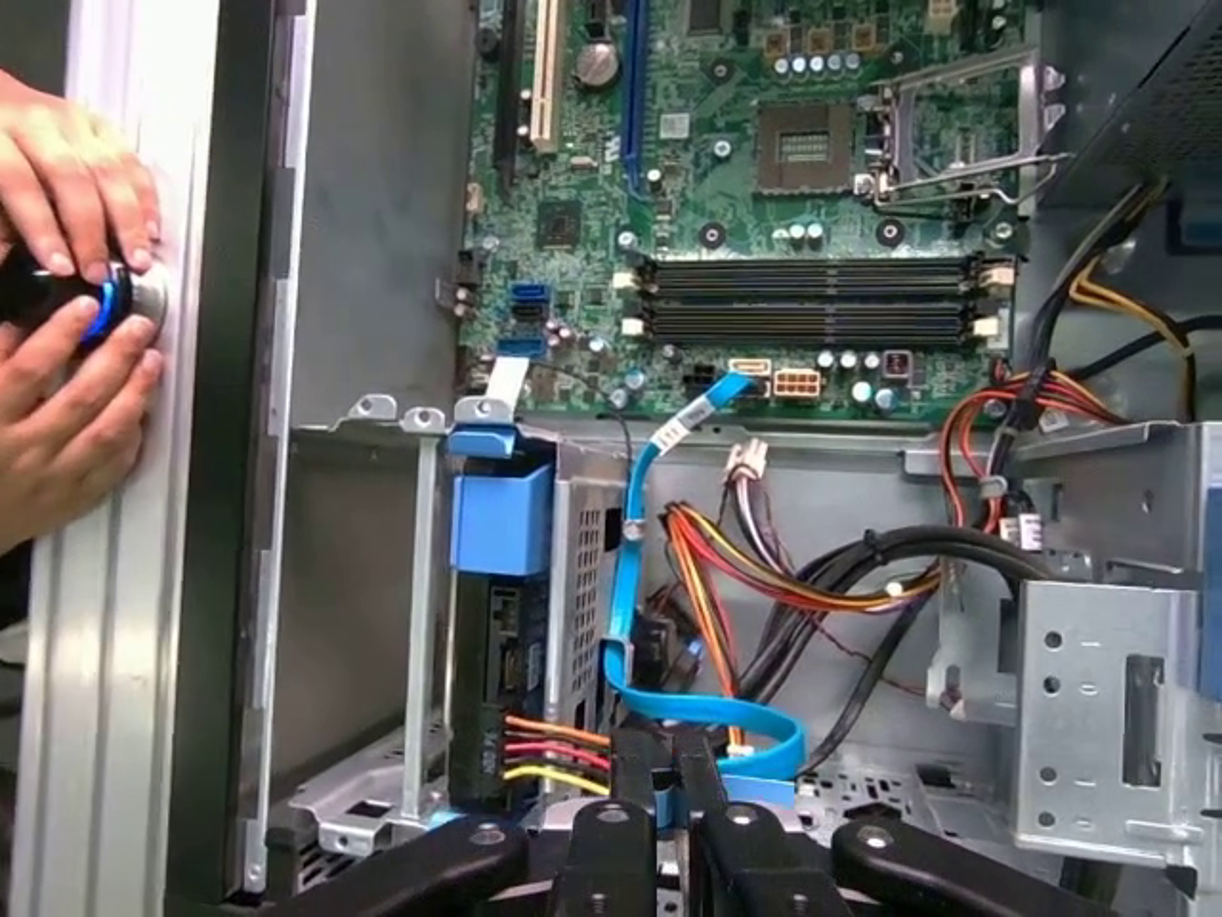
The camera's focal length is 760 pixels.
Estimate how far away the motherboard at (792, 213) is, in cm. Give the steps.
True size ≈ 23.8 cm
Opposite edges: (466, 213), (1016, 213)
Size in pixels = 1016 − 466 = 550 px
Depth = focal length × true size / size in pixels = 760 × 23.8 / 550 = 32.9 cm
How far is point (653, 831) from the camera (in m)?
0.108
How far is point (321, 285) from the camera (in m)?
0.267
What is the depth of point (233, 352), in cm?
20.7
